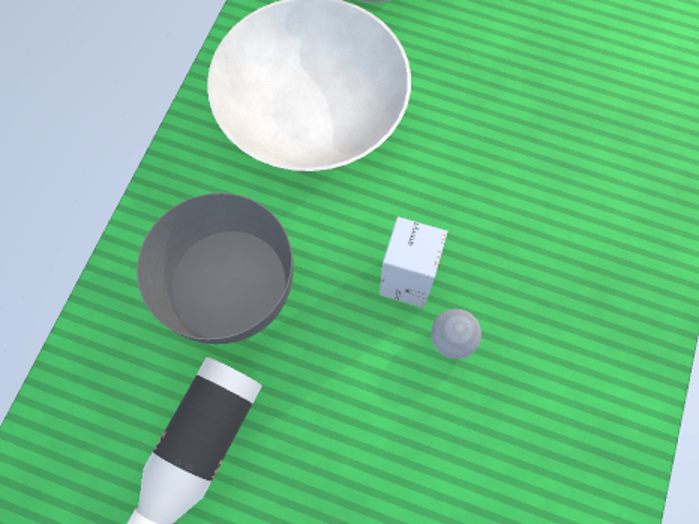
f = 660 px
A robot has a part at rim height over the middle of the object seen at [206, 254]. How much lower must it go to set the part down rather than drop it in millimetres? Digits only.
54
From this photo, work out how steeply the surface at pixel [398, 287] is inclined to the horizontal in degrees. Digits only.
90
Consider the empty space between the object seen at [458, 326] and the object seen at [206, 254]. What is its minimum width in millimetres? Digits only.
116
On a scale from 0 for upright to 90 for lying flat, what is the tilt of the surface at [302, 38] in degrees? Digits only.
45
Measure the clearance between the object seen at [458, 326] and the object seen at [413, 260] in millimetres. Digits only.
15
